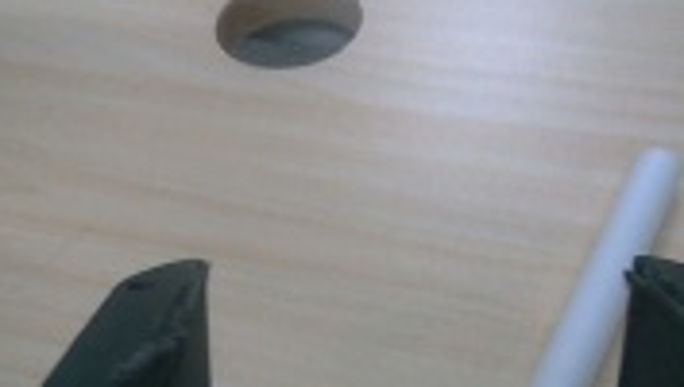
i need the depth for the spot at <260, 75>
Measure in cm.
27.3 cm
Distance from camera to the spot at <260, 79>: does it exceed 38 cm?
no
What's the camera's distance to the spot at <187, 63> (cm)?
28.0 cm
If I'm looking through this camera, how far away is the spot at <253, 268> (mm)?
221 mm
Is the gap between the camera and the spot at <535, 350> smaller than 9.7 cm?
no
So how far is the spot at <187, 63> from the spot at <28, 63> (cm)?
5.5 cm
